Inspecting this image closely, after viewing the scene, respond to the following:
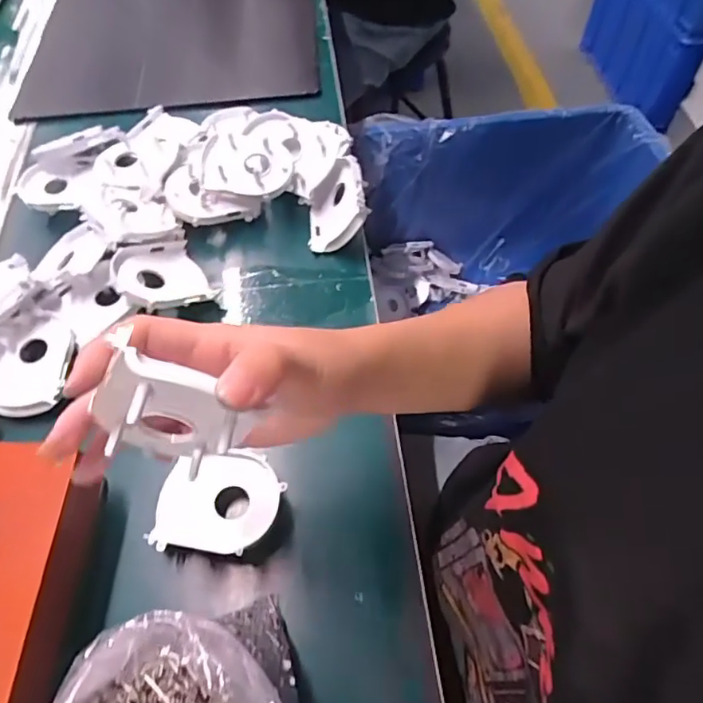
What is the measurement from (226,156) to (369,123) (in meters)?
0.396

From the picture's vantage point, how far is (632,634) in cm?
20.9

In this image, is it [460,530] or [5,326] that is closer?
[460,530]

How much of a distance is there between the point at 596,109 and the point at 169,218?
2.145 feet

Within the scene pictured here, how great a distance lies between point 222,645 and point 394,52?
1.073 m

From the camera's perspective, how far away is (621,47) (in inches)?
51.90

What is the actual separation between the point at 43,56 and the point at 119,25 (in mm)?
148

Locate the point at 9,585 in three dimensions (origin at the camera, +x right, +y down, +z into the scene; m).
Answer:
(-0.184, 0.125, 0.291)

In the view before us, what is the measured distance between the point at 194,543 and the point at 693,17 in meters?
1.493

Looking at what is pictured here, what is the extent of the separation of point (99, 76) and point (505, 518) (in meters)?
0.977

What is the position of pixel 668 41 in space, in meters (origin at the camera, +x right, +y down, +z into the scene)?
(0.706, -0.696, 1.265)

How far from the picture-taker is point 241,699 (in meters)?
0.245

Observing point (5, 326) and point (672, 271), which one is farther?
point (5, 326)

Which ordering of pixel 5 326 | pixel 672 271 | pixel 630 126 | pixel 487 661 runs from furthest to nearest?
pixel 630 126, pixel 5 326, pixel 487 661, pixel 672 271

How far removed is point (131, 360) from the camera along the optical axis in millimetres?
194

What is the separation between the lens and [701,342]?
0.224 m

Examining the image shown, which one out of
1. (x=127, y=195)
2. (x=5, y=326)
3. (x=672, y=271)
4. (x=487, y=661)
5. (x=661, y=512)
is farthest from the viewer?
(x=127, y=195)

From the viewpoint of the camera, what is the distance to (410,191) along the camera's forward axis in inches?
35.55

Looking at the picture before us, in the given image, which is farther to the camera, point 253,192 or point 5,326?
point 253,192

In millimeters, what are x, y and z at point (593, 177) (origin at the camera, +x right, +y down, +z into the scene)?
(379, -277, 890)

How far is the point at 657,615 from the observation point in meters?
0.204

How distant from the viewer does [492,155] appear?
2.792 ft

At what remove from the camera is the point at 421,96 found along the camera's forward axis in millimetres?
1759
